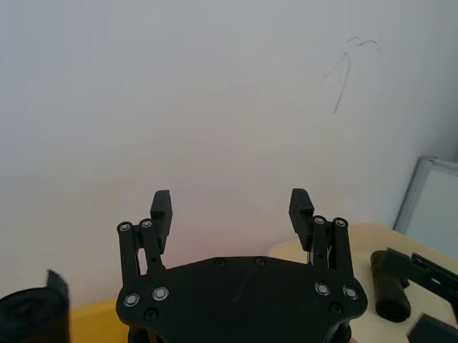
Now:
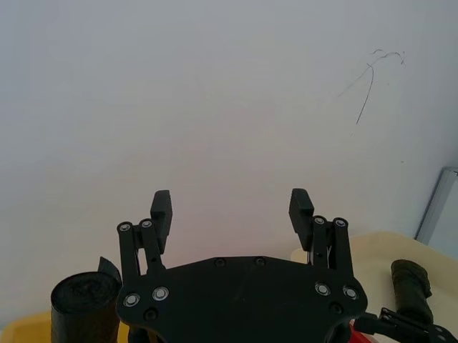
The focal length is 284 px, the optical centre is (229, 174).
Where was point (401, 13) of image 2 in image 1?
[376, 0]
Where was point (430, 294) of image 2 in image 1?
[408, 285]
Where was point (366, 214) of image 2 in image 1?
[346, 206]
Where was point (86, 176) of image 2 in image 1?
[39, 177]
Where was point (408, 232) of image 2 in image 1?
[386, 222]
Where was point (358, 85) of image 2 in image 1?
[334, 74]
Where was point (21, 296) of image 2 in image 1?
out of view
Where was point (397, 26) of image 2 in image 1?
[373, 13]
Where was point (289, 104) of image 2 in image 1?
[263, 95]
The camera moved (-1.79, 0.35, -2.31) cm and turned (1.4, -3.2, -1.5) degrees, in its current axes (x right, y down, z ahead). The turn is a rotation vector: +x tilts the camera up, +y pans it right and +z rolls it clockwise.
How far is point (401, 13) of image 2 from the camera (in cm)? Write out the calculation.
Same point in image 1: (376, 0)
Lens distortion: small
Corrected for the turn = (376, 0) rotated by (-1.4, 3.2, 1.5) degrees = (399, 8)
Parallax in y = 8 - 13 = -5 px, too small to triangulate
Estimated depth ≈ 51.3 cm
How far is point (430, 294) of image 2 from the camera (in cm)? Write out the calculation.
Same point in image 1: (408, 285)
Lens distortion: small
Corrected for the turn = (408, 285) rotated by (-1.4, 3.2, 1.5) degrees = (430, 303)
Parallax in y = 303 - 294 = 9 px, too small to triangulate
Estimated depth ≈ 50.8 cm
